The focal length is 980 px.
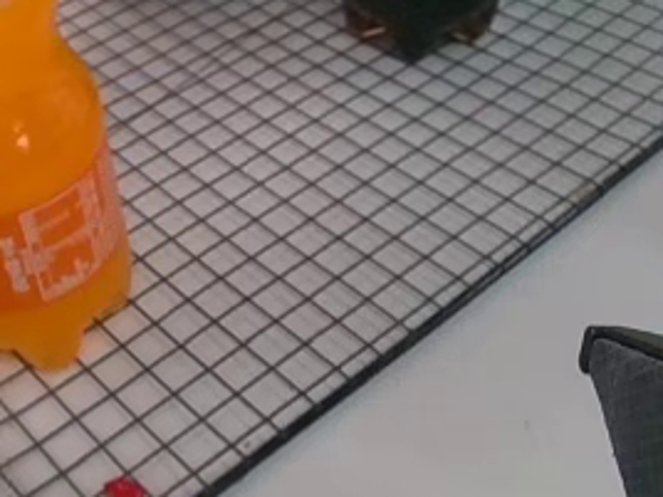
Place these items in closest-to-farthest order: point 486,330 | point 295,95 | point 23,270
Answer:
point 23,270
point 486,330
point 295,95

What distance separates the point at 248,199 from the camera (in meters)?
0.325

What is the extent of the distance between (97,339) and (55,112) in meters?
0.083

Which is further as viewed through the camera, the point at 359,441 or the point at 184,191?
the point at 184,191

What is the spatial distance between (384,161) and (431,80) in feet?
0.163

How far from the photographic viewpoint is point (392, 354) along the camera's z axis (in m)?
0.275

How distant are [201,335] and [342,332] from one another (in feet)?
0.133

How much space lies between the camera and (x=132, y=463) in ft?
0.822

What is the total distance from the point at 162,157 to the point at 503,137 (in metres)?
0.117

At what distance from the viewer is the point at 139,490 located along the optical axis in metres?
0.243

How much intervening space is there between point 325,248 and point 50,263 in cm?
9.4

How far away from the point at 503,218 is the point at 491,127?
4.7 centimetres

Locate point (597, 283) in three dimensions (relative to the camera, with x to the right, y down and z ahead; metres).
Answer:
(0.075, 0.010, 0.296)

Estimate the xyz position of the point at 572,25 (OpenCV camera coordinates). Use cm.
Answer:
(9.1, -8.6, 39.5)

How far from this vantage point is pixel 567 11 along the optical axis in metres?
0.402

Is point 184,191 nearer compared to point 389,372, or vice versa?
point 389,372

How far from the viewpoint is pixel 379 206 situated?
32.1 cm

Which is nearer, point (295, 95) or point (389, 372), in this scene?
point (389, 372)

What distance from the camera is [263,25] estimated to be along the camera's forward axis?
15.69 inches

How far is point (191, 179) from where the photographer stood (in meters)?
0.332

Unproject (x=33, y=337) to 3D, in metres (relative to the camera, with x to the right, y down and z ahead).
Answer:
(-0.082, 0.025, 0.259)

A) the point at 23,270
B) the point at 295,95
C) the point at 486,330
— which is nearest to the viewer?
the point at 23,270

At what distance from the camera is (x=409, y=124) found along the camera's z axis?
352mm
